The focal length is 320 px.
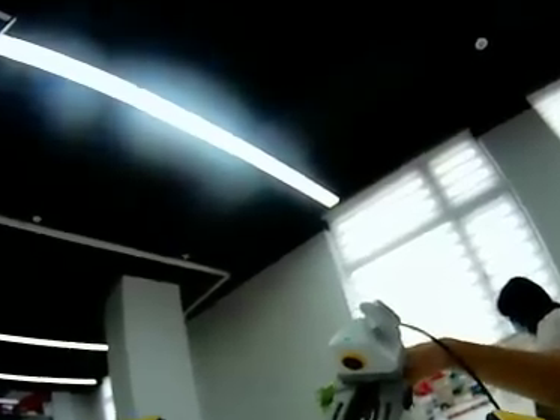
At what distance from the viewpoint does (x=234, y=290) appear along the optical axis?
3.716 metres

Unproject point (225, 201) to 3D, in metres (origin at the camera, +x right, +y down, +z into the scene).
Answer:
(-0.529, -0.090, 3.105)

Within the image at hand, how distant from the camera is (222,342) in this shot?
11.689ft

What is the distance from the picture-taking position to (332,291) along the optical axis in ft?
9.341

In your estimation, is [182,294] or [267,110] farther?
[182,294]

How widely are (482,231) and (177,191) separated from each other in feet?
8.655

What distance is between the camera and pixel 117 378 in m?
2.750

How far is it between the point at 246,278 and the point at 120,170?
1.923m

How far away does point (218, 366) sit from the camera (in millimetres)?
3486

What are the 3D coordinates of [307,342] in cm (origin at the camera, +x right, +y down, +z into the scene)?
(24.3, 125.1, 281.6)

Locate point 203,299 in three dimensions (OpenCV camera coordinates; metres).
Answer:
(-1.012, 1.118, 3.930)

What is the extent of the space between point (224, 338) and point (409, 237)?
244.2 centimetres

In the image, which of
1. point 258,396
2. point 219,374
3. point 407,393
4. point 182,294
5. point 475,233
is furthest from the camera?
point 182,294

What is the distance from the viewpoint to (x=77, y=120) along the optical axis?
2.001 m

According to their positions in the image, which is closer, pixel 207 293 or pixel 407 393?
pixel 407 393

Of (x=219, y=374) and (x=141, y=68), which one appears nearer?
(x=141, y=68)

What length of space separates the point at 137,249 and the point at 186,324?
181.2cm

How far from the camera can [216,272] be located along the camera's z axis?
11.429ft

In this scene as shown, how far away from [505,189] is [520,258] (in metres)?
0.586

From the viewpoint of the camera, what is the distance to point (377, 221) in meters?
2.825

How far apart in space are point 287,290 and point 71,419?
13.605 feet

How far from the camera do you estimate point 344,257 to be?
2943 mm

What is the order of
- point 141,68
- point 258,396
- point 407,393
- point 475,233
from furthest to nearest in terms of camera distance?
point 258,396
point 475,233
point 141,68
point 407,393
